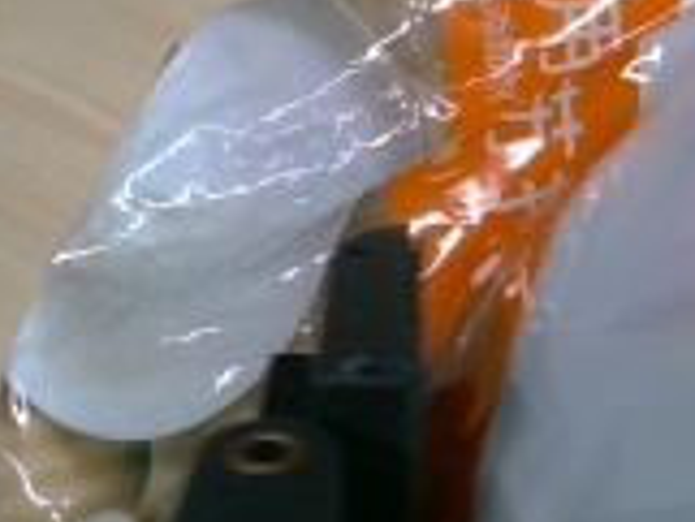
**Question:** How much further from the camera does point (97,84) appear to be than point (58,481) (centimetres)?
**Answer:** 9.4 cm farther.

**Question:** How much further from the camera does point (62,217) appear to be than point (360,71) (centimetres)?
**Answer:** 6.9 cm farther.

**Question:** What is the true 3D distance from point (97,84) to point (438,10) (centimetres)?
**Answer:** 12.7 cm or so.

**Question:** Find the depth of point (304,97). (Unit: centimetres)
**Answer:** I'd say 16.3 cm.

